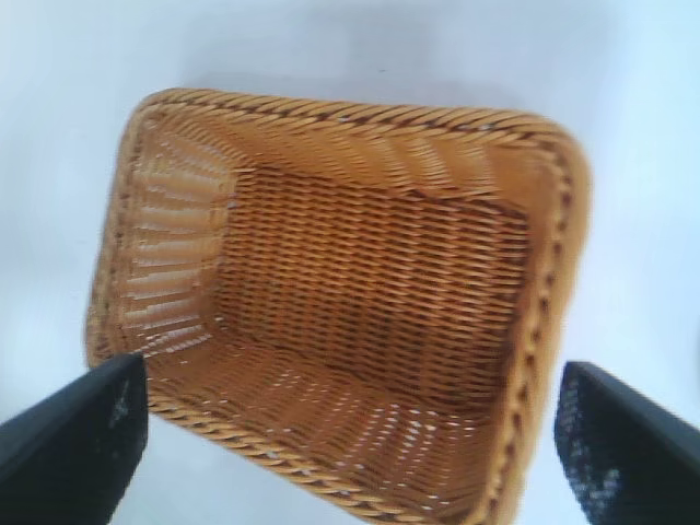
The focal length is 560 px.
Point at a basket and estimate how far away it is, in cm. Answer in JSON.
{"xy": [334, 278], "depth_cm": 36.3}
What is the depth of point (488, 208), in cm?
31.4
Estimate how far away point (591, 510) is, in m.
0.108
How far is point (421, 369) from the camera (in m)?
0.332
